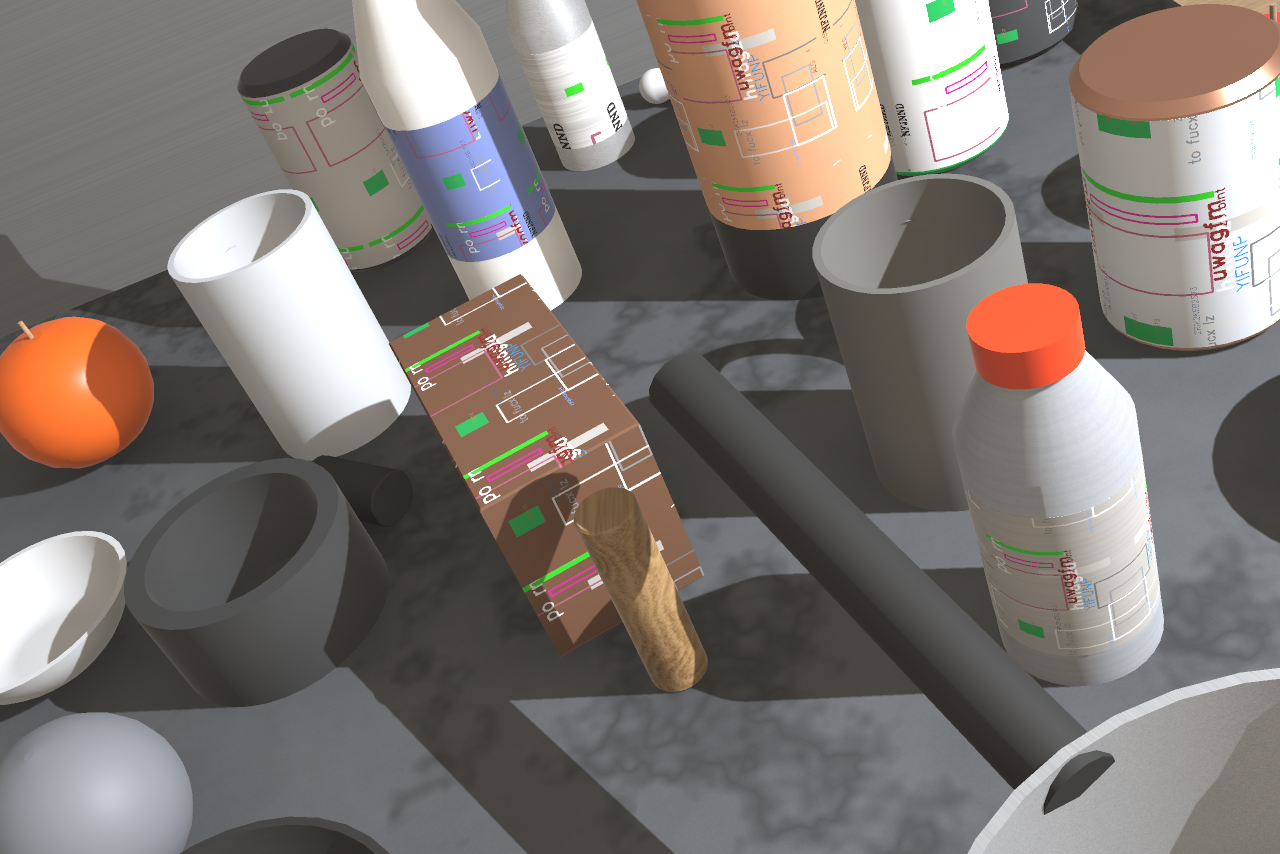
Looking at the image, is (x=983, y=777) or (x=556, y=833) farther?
(x=556, y=833)

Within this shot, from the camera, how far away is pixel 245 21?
1.00 metres

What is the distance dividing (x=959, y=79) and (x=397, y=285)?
0.32 metres

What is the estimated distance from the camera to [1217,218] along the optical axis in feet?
1.61

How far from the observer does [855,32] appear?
23.14 inches

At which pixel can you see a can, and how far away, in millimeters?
(1183, 173), 481 millimeters

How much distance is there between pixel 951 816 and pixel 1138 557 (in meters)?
0.10

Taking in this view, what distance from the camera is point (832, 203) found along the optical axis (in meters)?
0.61

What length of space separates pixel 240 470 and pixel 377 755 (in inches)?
5.96

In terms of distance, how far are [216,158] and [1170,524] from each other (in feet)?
2.62

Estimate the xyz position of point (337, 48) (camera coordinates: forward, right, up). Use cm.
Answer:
(73.4, -15.9, 19.9)

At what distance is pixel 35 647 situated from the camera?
625 mm

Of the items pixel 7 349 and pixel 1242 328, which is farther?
pixel 7 349

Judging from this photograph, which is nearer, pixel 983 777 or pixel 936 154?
pixel 983 777

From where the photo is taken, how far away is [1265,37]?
47.9 centimetres

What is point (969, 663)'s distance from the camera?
335 mm

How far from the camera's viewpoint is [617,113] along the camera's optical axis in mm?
794

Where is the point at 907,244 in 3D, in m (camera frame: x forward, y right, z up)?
(0.515, 0.099, 0.067)
